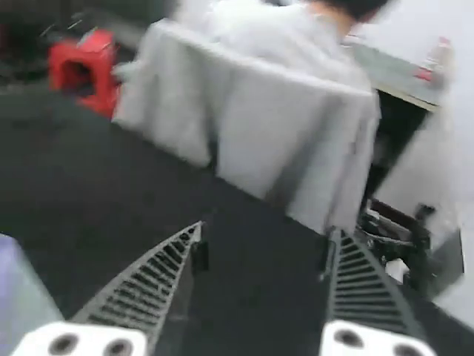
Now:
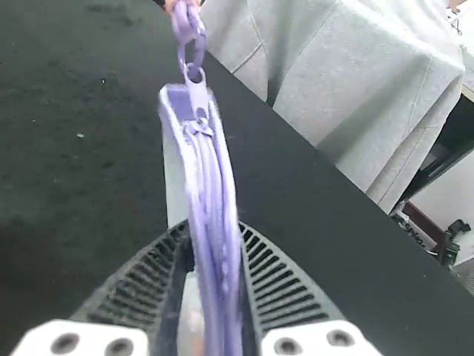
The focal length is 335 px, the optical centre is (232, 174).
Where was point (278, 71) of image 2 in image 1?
[213, 134]
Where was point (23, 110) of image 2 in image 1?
out of view
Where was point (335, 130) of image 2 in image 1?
[280, 172]
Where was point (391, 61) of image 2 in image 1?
[309, 104]
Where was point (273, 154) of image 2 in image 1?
[226, 219]
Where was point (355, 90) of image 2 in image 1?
[287, 135]
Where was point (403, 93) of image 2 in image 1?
[329, 128]
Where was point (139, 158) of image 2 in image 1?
[94, 269]
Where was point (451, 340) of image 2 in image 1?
out of view
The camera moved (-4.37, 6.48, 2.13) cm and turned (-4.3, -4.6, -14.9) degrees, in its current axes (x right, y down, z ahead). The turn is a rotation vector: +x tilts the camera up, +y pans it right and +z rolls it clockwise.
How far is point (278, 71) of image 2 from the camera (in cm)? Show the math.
Same point in image 1: (213, 134)
Lens distortion: small
Corrected for the turn = (213, 134) rotated by (4.3, 4.6, 14.9) degrees = (254, 108)
Parallax in y = 108 - 71 = 37 px
Pixels from centre = 108 - 174 = -66 px
Depth = (focal length * move down - pixels from centre * move ahead) / parallax = (335 * 6.48 - (-66) * 2.13) / 37 = (2170.8 - (-140.58)) / 37 = 2311.38 / 37 = 62.5 cm
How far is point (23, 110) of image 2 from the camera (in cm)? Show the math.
Same point in image 1: out of view, so can't triangulate
Depth ≈ 41.9 cm
